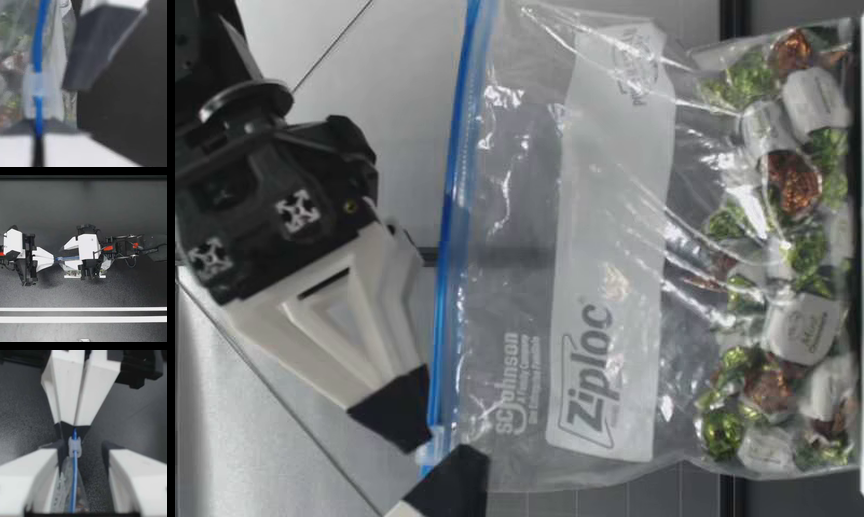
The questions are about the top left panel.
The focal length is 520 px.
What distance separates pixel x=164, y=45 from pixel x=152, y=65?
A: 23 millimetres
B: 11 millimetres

A

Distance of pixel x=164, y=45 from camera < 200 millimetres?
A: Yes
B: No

B

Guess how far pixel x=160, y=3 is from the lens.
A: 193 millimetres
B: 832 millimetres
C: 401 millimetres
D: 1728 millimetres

C

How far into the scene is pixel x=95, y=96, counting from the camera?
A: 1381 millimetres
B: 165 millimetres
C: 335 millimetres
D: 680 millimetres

C

